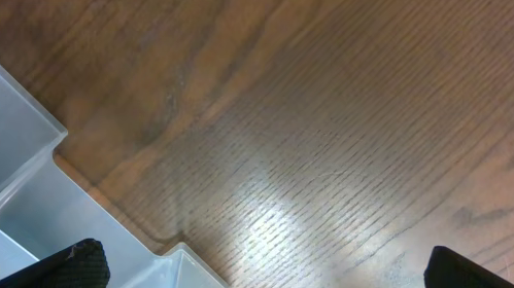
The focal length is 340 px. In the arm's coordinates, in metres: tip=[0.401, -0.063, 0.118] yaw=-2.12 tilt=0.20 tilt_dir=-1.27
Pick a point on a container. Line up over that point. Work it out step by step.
Container: pixel (15, 212)
Where the gripper would land: (236, 149)
Error right in the picture ≈ -0.142 m
Error up in the picture ≈ -0.039 m
Picture right, in the arm's axes = (cos(yaw), sin(yaw)) = (cos(-2.12), sin(-2.12)) = (-0.522, -0.853)
Picture up, in the arm's axes = (-sin(yaw), cos(yaw)) = (0.853, -0.522)
Move = error right * picture right + error up * picture up = -0.142 * (-0.522, -0.853) + (-0.039) * (0.853, -0.522) = (0.041, 0.141) m
Goal = tip + move = (0.401, -0.063) + (0.041, 0.141) = (0.442, 0.078) m
Length of the move = sqrt(0.041^2 + 0.141^2) = 0.147 m
Lined up already (within 0.02 m)? 0.147 >= 0.02, so no
